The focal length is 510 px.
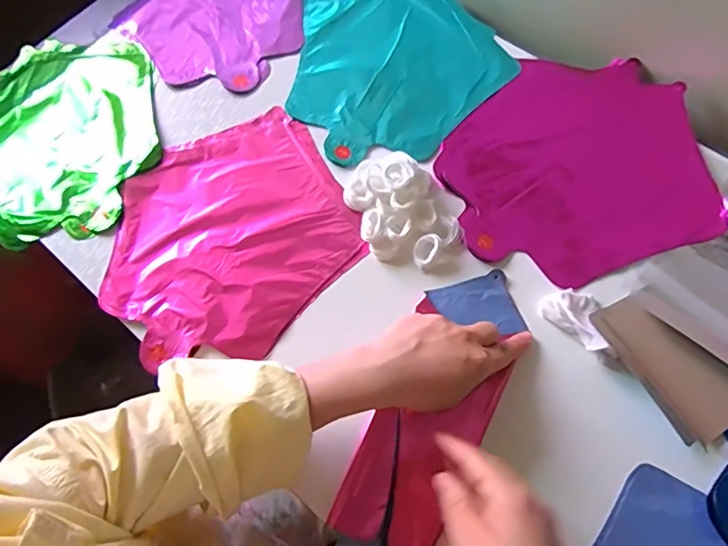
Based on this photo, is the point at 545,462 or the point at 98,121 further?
the point at 98,121

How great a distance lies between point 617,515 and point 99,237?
19.53 inches

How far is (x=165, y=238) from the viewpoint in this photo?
1.553 ft

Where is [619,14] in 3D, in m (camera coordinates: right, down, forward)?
(0.300, -0.306, 0.632)

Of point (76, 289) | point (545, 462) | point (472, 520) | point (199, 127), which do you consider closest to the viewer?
point (472, 520)

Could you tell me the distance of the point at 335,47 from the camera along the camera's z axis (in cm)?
57.3

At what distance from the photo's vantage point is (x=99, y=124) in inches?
20.98

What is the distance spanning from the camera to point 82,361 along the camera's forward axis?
0.983 meters

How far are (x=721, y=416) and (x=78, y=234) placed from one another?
57.4 cm

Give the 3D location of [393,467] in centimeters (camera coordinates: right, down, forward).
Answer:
(2.2, 14.9, 39.4)

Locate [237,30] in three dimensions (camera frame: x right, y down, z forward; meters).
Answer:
(-0.147, -0.279, 0.582)

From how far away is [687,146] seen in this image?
50.5 centimetres

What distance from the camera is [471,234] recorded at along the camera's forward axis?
0.473 meters

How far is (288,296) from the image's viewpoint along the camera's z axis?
17.80 inches

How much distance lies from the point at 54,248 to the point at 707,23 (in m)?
0.743

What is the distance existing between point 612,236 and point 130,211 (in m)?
0.448

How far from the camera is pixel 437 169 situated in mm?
501

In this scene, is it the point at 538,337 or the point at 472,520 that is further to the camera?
the point at 538,337

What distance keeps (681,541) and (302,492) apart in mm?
279

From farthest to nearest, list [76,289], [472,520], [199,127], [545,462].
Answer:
1. [76,289]
2. [199,127]
3. [545,462]
4. [472,520]

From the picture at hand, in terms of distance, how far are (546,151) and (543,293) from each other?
5.81 inches

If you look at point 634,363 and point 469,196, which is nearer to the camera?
point 634,363

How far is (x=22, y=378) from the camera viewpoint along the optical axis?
3.161 feet
